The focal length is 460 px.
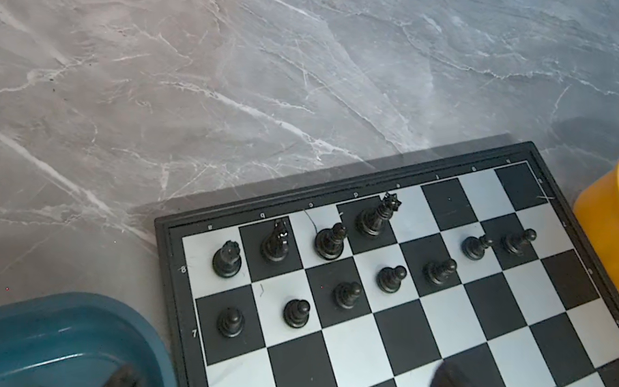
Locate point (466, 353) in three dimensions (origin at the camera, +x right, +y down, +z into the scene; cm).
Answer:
(9.9, 9.3, 31.4)

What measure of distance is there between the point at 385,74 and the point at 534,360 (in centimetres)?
23.6

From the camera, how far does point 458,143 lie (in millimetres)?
407

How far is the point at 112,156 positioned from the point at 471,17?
0.383m

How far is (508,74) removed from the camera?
1.507ft

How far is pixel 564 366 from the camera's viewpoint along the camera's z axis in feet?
1.084

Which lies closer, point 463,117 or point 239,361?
point 239,361

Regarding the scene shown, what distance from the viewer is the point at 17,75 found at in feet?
1.060

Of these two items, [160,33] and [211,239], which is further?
[160,33]

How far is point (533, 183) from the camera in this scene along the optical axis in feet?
1.262

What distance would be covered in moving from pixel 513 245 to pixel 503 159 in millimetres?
73

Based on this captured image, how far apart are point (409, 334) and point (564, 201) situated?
0.181 meters

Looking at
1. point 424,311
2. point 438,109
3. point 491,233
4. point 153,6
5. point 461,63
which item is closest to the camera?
point 424,311

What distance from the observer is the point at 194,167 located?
1.096 ft

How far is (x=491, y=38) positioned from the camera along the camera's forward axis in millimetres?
474

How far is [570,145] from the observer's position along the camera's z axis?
1.449ft

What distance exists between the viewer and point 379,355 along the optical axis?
29.9 centimetres

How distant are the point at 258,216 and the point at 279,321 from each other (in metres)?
0.063

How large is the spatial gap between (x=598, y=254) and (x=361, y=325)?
0.204 m

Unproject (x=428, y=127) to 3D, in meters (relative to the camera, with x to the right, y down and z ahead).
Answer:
(0.104, -0.056, 0.406)

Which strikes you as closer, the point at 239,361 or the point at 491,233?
the point at 239,361

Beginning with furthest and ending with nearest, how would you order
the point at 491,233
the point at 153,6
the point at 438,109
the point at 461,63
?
the point at 461,63 > the point at 438,109 > the point at 153,6 > the point at 491,233

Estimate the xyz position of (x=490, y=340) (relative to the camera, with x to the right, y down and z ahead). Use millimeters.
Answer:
(118, 87, 322)
